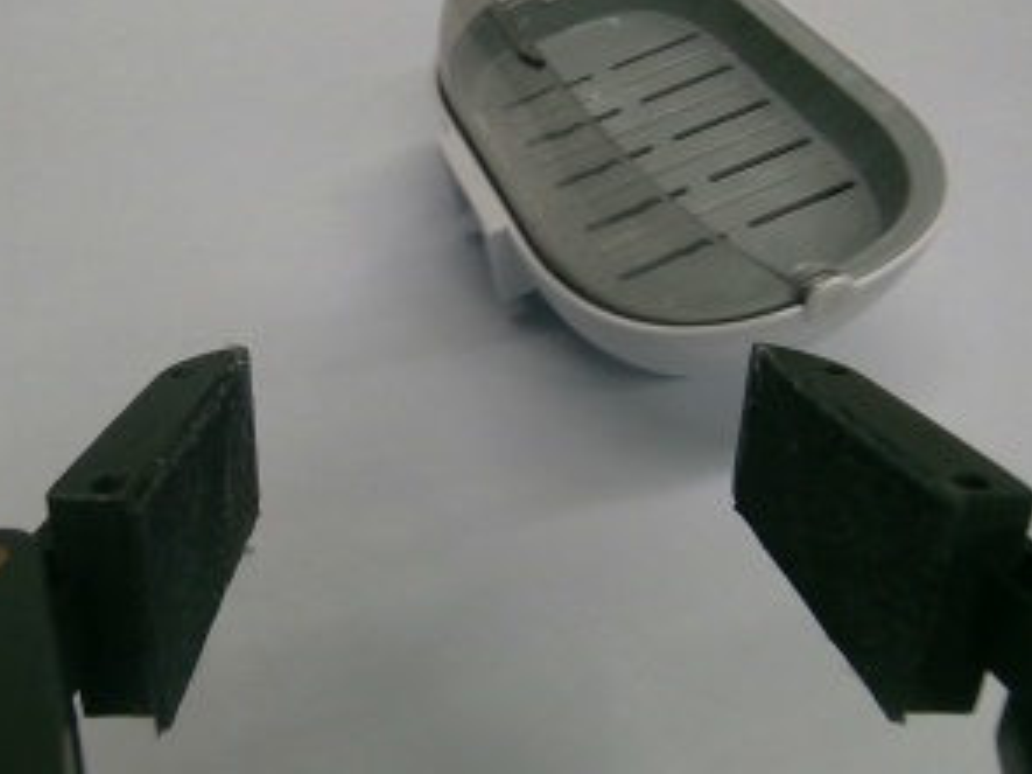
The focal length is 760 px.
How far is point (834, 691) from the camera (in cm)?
13.9
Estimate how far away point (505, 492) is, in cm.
16.3
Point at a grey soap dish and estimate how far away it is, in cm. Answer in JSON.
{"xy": [701, 176], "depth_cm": 17.6}
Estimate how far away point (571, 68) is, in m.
0.206
